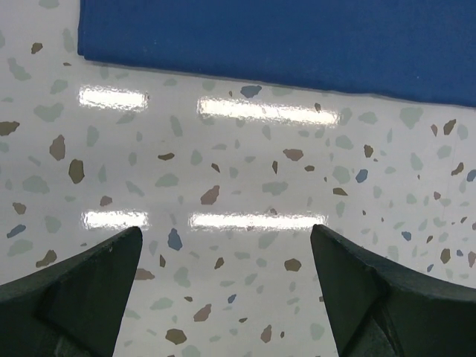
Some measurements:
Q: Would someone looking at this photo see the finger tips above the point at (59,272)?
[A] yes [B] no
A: A
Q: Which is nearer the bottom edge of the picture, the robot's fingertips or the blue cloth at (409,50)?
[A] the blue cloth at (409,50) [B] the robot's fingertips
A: B
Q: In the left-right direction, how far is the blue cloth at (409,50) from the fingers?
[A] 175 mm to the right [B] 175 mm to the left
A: A
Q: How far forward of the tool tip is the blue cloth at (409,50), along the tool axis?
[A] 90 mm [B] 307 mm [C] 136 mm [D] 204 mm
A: D
